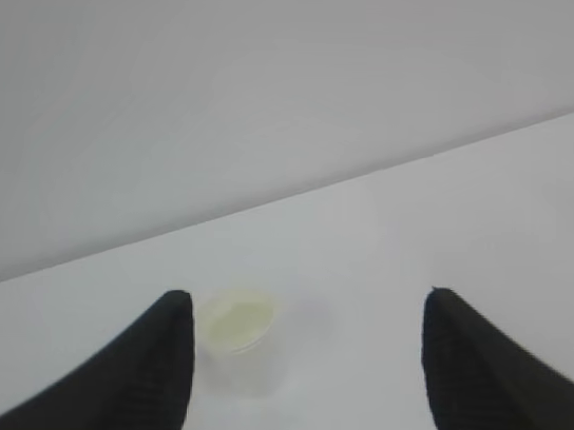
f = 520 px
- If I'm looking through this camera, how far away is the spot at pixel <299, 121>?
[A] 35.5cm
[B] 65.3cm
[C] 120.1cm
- [B] 65.3cm
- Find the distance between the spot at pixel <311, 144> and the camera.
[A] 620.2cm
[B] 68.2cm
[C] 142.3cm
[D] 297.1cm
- [B] 68.2cm
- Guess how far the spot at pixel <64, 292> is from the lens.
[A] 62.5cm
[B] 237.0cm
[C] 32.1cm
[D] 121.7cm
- [A] 62.5cm
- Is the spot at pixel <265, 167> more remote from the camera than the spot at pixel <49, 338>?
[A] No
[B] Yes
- [B] Yes
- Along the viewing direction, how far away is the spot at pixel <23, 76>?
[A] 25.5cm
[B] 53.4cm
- [B] 53.4cm
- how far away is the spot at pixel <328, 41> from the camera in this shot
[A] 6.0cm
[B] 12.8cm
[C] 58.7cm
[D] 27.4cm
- [C] 58.7cm
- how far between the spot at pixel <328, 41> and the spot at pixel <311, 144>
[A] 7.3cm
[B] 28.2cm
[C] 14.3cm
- [C] 14.3cm
